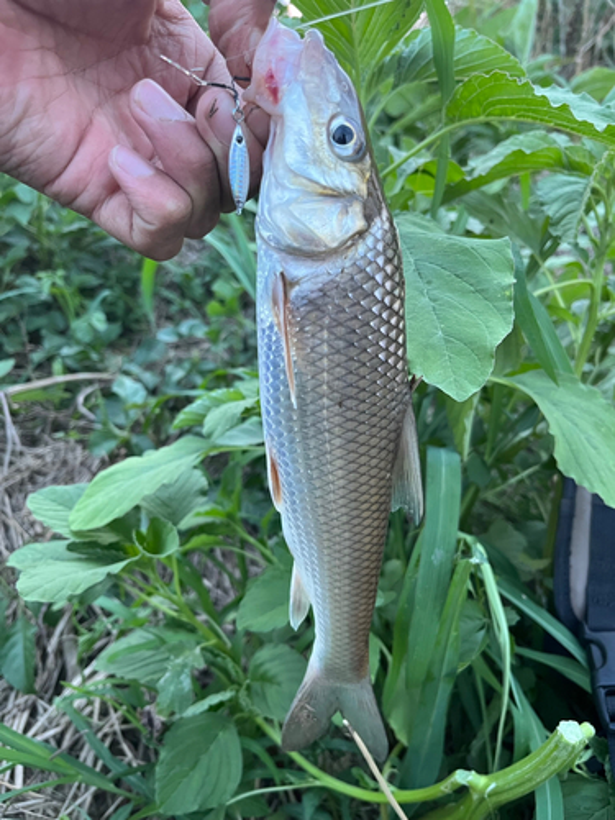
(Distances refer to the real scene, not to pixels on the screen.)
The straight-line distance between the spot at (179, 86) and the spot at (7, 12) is 80 mm.
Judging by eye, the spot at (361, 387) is 328 mm from the camera.
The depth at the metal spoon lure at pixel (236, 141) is 314 mm.
